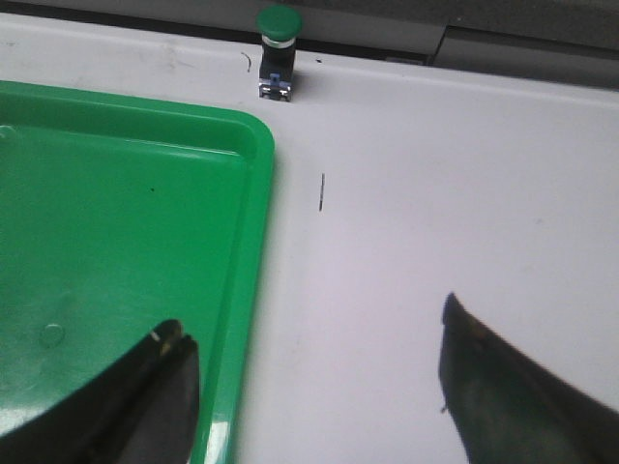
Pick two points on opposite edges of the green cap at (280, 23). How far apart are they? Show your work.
Actual size ≈ 3.6 cm
Edges: (256, 23), (301, 23)
Apparent size = 301 - 256 = 45 px
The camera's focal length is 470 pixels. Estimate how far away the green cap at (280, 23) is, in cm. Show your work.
Distance = focal length * actual size / apparent size = 470 * 3.6 / 45 = 37.6 cm
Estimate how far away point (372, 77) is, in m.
0.477
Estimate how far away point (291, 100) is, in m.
0.452
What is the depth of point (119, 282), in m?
0.345
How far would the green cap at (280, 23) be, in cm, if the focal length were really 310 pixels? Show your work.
Distance = focal length * actual size / apparent size = 310 * 3.6 / 45 = 24.8 cm
